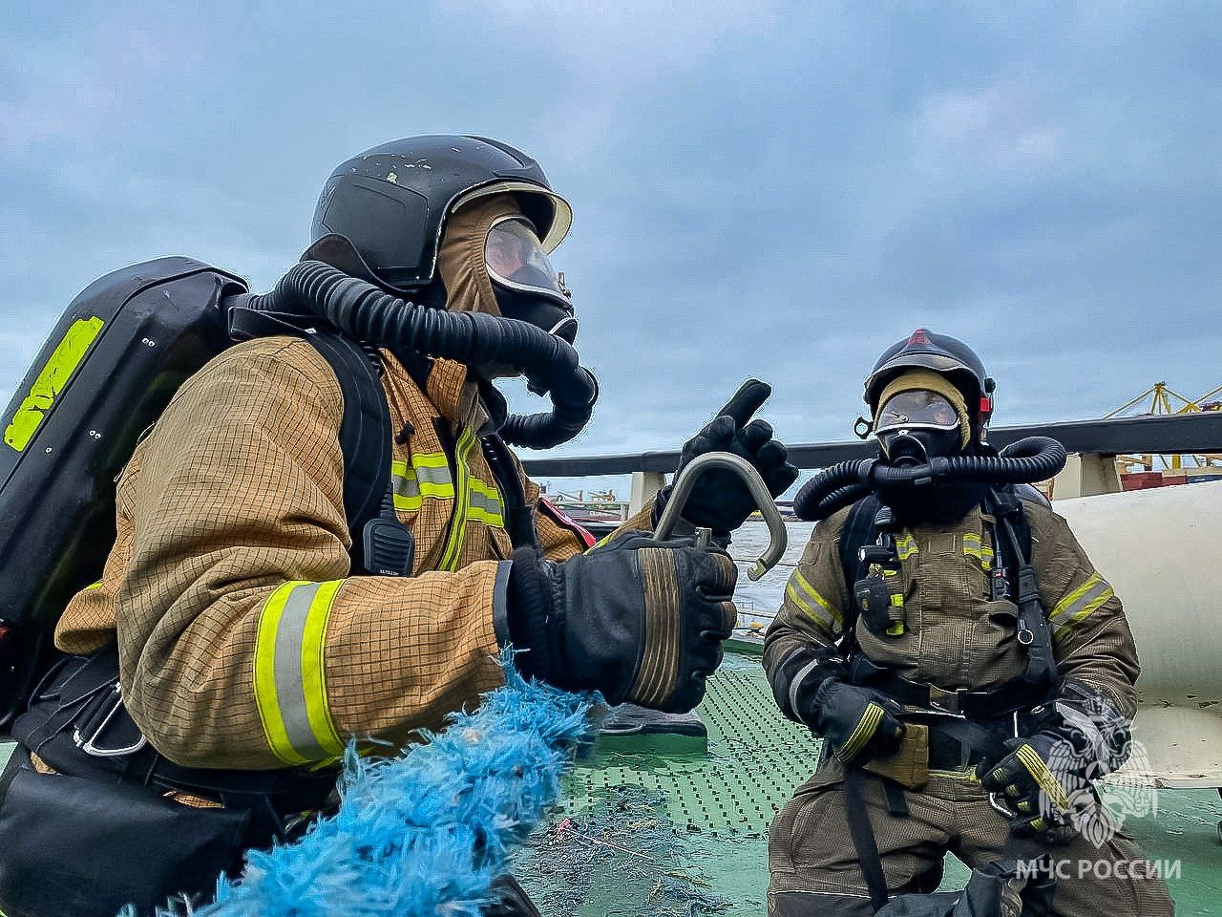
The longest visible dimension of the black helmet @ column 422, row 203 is 291mm.
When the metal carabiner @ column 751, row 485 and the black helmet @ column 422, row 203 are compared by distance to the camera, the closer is the metal carabiner.
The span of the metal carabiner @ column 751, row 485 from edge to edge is 121mm.
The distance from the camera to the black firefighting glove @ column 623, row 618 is 901mm.
